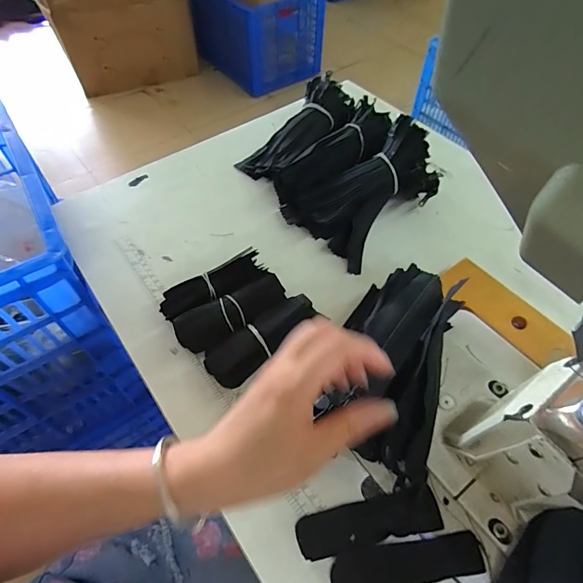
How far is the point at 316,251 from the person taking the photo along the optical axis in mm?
497

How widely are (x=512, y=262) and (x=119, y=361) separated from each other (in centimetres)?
59.9

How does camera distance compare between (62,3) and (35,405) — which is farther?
(62,3)

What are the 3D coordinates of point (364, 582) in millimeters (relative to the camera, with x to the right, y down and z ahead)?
(54, 216, 295)

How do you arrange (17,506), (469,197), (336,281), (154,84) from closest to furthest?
(17,506) < (336,281) < (469,197) < (154,84)

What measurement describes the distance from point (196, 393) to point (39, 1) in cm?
264.9

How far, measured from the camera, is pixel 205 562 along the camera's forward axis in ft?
1.46

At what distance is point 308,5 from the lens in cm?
202.6

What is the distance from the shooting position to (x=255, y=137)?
1.986 feet

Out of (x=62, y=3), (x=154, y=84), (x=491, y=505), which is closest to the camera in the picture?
(x=491, y=505)

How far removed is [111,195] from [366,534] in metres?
0.51

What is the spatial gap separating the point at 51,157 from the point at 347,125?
2131 millimetres

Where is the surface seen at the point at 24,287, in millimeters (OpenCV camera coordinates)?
(-296, -5, 440)

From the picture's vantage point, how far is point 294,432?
0.25m

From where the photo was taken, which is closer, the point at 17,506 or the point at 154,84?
the point at 17,506

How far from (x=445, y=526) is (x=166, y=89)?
252.0 centimetres

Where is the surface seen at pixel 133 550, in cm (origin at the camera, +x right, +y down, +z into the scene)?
(-17.9, 29.4, 45.0)

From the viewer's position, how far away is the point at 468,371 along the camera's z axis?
1.197 feet

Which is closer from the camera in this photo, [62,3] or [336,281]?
[336,281]

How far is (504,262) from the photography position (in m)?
0.48

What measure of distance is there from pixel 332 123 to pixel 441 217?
21.6 centimetres

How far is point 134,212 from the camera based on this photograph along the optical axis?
543 millimetres

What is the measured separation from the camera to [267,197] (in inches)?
21.88
